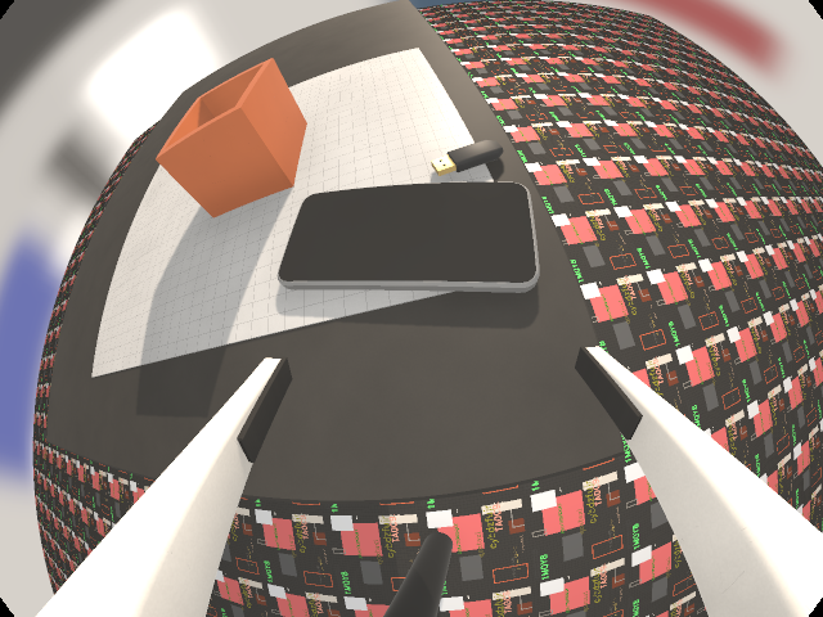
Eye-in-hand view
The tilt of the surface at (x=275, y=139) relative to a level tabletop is 90 deg.
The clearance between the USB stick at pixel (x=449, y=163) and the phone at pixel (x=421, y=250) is 1.0 cm.
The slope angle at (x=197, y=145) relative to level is 90 deg.
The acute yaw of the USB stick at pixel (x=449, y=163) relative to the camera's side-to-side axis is 20 deg.
